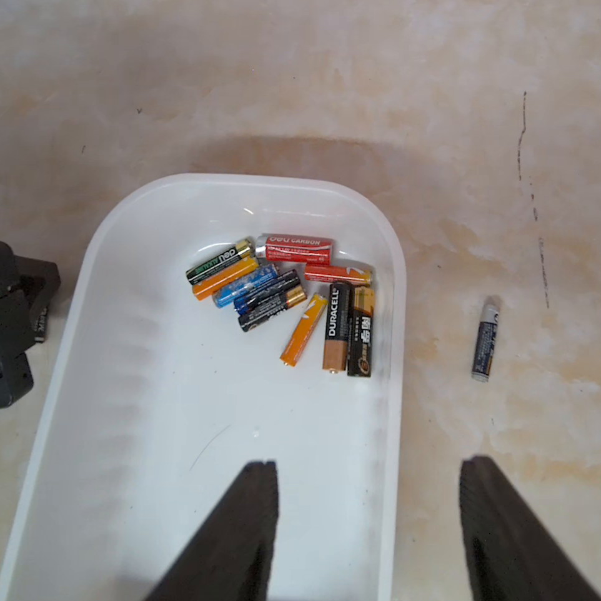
Along the gripper's pointing direction, how far is the fingertip plane from the shallow white plastic storage box @ x=178, y=398, in inches?
~5.0 inches
State whether the orange battery @ x=298, y=342 appears left or right of the gripper.
Left
Sideways move to line up with the shallow white plastic storage box @ x=178, y=398, please. In inches, please.
4.5 inches to the left
How far is the orange battery @ x=298, y=342 from where the picture was taken, in inches?
~10.1 inches
